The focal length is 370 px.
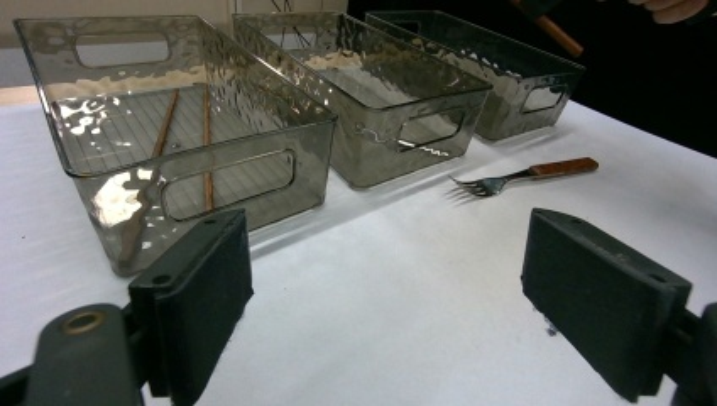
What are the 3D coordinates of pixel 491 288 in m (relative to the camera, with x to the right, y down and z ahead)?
(0.092, 0.058, 0.249)

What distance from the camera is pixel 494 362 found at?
0.21 metres

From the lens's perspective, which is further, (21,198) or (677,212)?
(677,212)

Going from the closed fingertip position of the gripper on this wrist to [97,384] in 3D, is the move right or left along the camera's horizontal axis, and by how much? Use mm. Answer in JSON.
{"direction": "left", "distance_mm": 45}

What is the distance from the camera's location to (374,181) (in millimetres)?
316

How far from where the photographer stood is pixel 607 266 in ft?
0.22

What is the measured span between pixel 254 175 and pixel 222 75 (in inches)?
5.82

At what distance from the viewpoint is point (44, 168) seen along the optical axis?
0.28 m

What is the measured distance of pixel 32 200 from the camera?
25.3 centimetres

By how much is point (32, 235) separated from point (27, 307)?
0.196 ft

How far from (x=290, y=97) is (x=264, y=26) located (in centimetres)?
21.6

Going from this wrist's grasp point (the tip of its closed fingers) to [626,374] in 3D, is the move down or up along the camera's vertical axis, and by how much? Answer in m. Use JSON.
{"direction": "down", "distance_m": 0.024}

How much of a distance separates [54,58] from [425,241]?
381 millimetres

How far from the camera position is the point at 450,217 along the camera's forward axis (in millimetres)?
304

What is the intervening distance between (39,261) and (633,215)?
47.1 centimetres

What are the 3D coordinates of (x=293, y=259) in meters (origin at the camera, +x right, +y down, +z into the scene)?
(-0.042, 0.038, 0.244)

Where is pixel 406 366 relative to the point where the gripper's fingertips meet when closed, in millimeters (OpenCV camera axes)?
(16, 81, 84)

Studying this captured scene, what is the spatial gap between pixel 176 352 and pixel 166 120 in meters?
0.34

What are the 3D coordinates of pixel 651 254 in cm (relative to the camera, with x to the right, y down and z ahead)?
(24.7, 4.3, 30.4)

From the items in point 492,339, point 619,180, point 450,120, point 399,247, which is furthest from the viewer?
point 619,180

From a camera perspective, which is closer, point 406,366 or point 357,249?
point 406,366

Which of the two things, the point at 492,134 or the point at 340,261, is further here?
the point at 492,134

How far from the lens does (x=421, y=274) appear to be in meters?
0.25

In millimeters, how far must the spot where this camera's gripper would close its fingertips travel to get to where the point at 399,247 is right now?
159

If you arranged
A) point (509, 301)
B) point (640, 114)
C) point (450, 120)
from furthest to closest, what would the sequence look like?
point (640, 114) > point (450, 120) > point (509, 301)

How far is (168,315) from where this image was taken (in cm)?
6.2

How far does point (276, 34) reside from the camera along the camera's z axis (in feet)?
1.52
